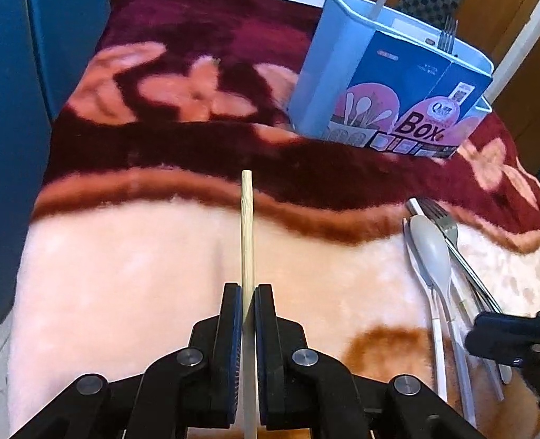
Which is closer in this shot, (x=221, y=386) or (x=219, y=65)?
(x=221, y=386)

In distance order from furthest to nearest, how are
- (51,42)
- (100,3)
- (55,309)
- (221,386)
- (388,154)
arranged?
(100,3)
(51,42)
(388,154)
(55,309)
(221,386)

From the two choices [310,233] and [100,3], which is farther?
[100,3]

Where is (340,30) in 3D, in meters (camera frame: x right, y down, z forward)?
(0.049, -0.127, 0.190)

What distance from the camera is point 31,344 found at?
0.12 metres

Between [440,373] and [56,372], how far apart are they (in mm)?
218

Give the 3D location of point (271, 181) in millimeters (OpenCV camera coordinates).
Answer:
(1, -25, 217)

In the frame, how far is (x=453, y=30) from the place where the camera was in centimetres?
21.9

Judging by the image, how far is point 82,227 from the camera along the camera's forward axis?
0.543ft

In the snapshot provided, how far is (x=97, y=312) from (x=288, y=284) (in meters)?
0.11

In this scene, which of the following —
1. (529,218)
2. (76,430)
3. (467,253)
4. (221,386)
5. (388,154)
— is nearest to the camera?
(76,430)

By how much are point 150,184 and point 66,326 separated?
0.328 ft

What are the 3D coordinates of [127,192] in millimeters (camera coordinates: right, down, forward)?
(-87, -16, 185)

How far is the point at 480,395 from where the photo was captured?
169 mm

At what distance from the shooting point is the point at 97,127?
0.21 m

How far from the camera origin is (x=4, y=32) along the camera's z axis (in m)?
0.29

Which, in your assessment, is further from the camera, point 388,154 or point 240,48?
point 240,48

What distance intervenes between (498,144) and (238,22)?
397 millimetres

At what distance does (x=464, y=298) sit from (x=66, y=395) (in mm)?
247

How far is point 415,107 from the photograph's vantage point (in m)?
0.23

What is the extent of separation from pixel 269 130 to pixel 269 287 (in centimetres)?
15.7

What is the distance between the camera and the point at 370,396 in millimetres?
72

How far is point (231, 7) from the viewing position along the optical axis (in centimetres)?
36.6
